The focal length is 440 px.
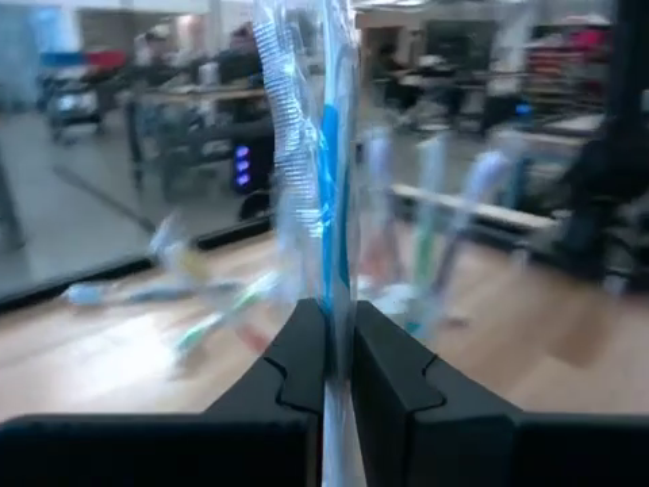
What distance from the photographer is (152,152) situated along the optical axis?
3.641m

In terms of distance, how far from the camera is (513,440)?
3.6 cm

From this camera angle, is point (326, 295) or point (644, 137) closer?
point (326, 295)

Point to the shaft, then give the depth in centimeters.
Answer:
(326, 290), 10.0 centimeters

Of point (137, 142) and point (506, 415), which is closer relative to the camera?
point (506, 415)

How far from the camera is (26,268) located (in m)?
2.515

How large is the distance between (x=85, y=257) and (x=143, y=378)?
8.849ft

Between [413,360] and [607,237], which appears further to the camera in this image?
[607,237]

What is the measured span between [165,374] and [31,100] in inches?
147.30

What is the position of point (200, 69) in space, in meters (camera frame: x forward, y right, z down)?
(3.633, -1.053, -1.472)

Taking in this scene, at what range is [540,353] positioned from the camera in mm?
430

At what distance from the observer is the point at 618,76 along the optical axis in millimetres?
506

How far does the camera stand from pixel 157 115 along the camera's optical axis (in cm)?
357.5

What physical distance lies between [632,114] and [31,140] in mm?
3867

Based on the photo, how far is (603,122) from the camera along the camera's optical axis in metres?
0.517

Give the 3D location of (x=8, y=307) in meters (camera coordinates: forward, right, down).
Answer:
(0.445, -0.343, 0.070)

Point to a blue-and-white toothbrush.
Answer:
(319,177)

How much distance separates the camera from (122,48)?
11.208 feet

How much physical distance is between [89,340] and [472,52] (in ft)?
13.927
